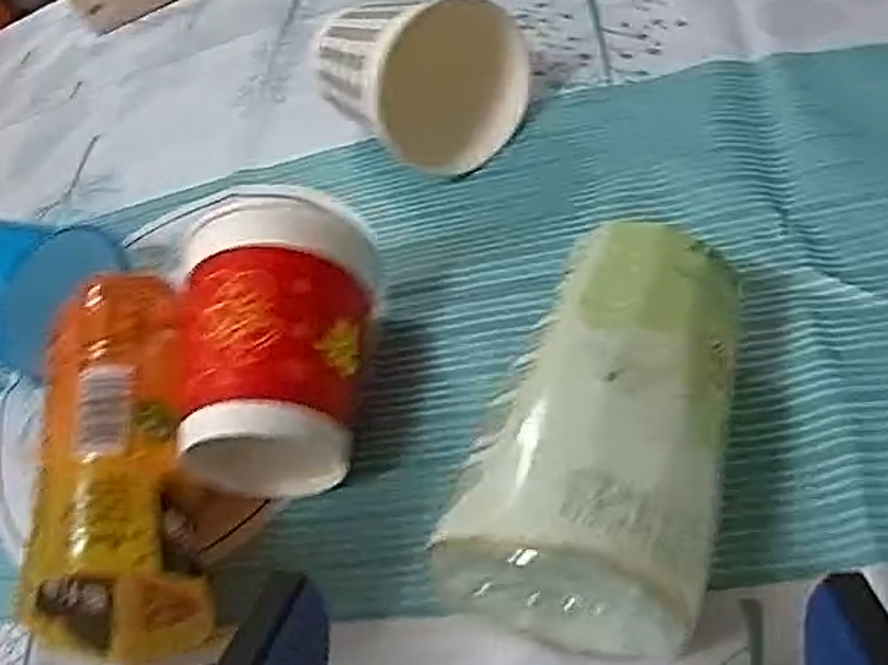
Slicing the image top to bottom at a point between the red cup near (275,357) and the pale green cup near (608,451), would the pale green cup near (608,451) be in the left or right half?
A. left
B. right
B. right
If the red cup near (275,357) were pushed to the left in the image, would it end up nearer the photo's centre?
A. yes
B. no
B. no
